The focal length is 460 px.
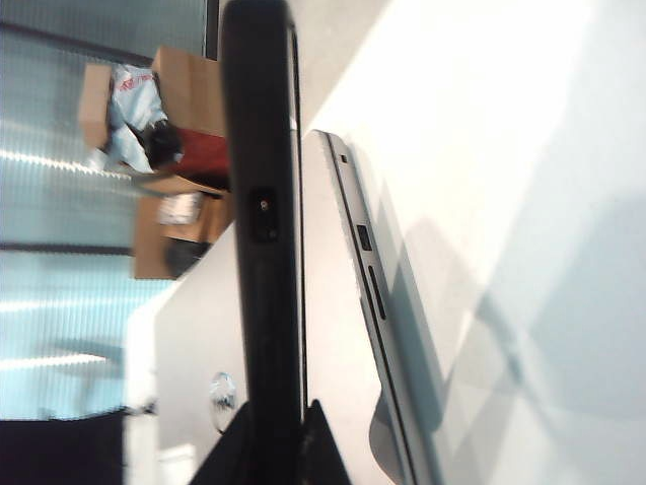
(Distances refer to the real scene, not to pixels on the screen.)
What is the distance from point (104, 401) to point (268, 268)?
2.324m

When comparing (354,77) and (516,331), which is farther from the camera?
(354,77)

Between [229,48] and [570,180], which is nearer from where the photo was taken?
[229,48]

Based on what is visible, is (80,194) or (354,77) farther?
(80,194)

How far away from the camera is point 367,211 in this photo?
0.757ft

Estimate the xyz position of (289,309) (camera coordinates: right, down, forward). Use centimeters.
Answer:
(-0.6, 1.2, 7.9)

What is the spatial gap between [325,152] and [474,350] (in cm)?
11.7

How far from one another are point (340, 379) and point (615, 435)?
0.359 ft

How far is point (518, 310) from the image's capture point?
159 mm

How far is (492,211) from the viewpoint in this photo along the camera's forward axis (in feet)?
0.554

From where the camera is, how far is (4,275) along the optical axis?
73.85 inches

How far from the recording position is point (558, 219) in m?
0.149

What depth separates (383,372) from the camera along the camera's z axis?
0.193 m

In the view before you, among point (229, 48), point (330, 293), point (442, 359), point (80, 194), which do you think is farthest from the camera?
point (80, 194)

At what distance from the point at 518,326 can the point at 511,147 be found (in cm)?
6.3

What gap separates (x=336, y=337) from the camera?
21.5cm

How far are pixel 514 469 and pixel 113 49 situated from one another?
242.4 centimetres

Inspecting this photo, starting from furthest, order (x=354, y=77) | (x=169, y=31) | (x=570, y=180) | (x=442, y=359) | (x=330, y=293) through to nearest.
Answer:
1. (x=169, y=31)
2. (x=354, y=77)
3. (x=330, y=293)
4. (x=442, y=359)
5. (x=570, y=180)

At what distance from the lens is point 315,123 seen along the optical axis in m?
0.276

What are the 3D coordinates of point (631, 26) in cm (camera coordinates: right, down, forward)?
(8.9, -6.2, 13.1)

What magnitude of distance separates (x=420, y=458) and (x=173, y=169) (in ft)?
5.615

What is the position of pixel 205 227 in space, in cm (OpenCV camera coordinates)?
(-46.6, -5.8, 183.5)

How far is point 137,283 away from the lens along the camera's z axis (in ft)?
7.098
